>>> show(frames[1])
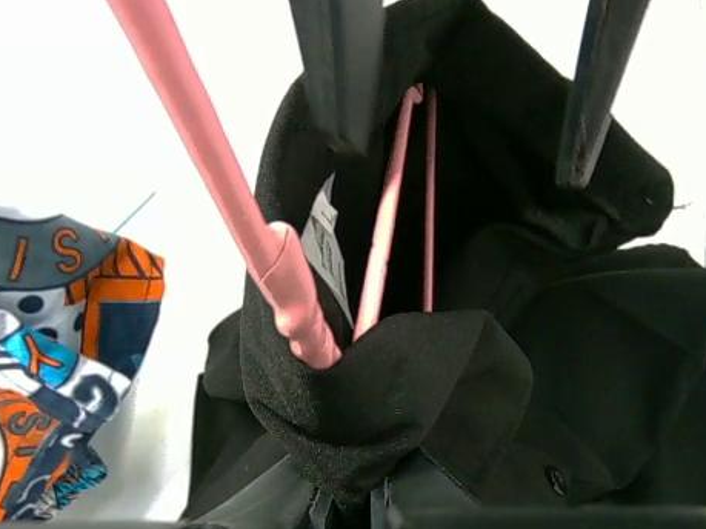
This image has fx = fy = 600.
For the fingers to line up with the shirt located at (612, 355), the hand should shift 115 millimetres right.
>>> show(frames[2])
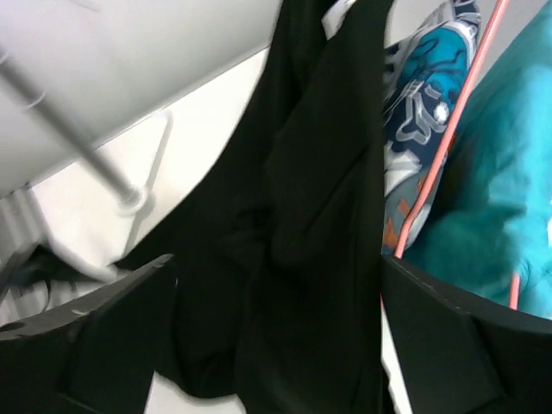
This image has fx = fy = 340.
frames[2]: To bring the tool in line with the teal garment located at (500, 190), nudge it right.
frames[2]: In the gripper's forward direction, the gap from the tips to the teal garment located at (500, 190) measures 78 millimetres.
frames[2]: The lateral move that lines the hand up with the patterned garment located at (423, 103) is 103 millimetres right.
